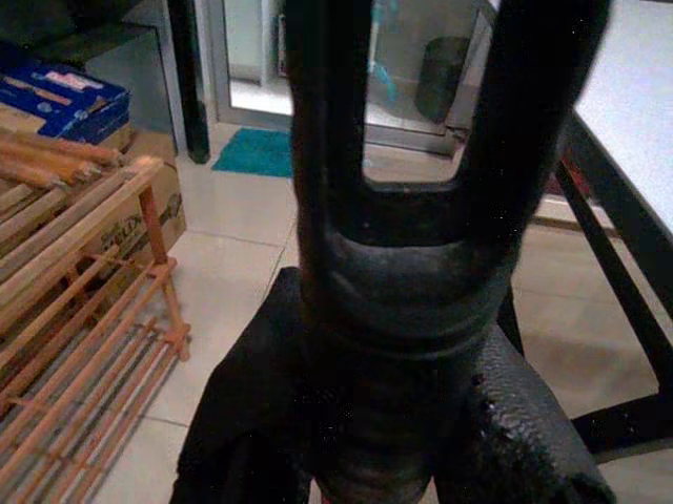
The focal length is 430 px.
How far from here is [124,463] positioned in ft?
2.362

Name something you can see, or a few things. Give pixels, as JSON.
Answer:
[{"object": "black forked handle", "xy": [401, 284]}]

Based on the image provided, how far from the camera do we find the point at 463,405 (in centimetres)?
6.1

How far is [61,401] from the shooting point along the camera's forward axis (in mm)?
556

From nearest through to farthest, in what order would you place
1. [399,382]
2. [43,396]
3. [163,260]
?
[399,382]
[43,396]
[163,260]

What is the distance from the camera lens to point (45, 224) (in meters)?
0.529

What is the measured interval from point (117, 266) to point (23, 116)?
303 millimetres

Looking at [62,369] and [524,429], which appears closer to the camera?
[524,429]

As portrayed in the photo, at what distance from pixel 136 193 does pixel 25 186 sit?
0.421 ft

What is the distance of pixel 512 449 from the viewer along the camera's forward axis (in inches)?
2.19

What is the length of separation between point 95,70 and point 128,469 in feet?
2.925

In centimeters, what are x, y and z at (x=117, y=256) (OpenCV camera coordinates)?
(-46.4, 1.3, 88.4)

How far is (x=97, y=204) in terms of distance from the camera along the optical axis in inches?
21.36

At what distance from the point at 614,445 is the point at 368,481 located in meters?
0.284

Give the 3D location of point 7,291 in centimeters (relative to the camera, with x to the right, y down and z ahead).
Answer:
(-31.9, 3.9, 40.7)

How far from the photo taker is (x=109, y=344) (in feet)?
2.062

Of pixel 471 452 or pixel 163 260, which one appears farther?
pixel 163 260

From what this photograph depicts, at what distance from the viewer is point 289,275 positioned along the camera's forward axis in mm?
77
